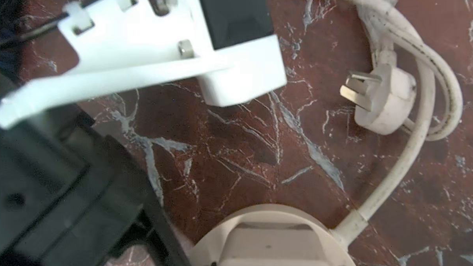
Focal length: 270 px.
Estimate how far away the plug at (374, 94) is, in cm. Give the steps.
Physical size ≈ 4.2 cm
Opposite edges: (346, 80), (410, 112)
Size in pixels = √((410 - 346)² + (112 - 80)²) = 72 px
Distance from the camera = focal length · physical size / size in pixels = 270 · 4.2 / 72 = 15.8 cm
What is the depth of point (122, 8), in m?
0.088
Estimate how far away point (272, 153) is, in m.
0.171
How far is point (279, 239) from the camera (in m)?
0.102
